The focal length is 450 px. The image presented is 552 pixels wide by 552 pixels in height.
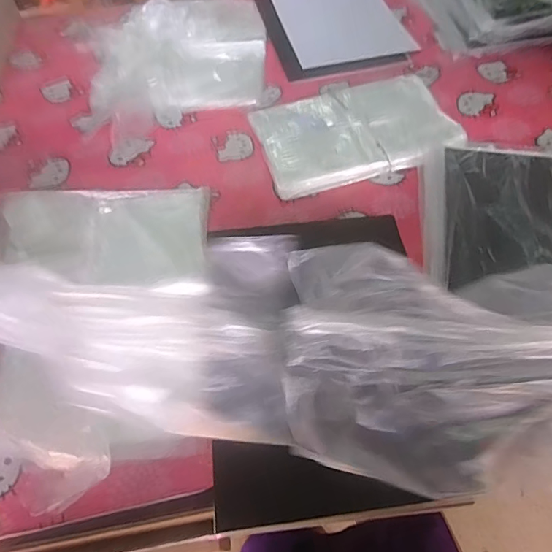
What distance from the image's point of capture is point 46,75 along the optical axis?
1061 millimetres

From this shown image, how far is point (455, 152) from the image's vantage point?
74.9 centimetres

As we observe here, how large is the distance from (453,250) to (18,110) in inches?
34.66

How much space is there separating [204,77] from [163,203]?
0.359 metres

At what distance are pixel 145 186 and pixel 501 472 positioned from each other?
0.686m

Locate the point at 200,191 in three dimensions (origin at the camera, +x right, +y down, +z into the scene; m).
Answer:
(-0.118, -0.126, 0.762)

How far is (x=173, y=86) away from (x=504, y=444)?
87.8 centimetres

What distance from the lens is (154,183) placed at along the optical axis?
0.802 meters

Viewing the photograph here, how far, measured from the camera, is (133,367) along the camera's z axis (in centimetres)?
35.1

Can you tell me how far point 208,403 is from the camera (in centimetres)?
35.8

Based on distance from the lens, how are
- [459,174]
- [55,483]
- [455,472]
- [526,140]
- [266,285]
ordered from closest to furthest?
1. [455,472]
2. [266,285]
3. [55,483]
4. [459,174]
5. [526,140]

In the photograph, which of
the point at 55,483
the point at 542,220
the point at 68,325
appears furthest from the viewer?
the point at 542,220

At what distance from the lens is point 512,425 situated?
12.21 inches

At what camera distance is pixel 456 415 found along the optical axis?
0.319 m

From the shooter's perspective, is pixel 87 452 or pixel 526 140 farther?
pixel 526 140

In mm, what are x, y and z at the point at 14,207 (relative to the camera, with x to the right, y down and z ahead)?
(-390, -94, 730)

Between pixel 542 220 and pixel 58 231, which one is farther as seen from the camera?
pixel 58 231

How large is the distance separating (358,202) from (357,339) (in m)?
0.431

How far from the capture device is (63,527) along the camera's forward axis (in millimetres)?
443

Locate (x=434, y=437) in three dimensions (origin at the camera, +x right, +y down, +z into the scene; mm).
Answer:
(123, 125, 319)

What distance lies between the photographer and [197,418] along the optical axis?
35.7cm

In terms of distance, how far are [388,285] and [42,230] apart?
57.0 cm

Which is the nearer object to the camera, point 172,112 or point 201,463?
point 201,463
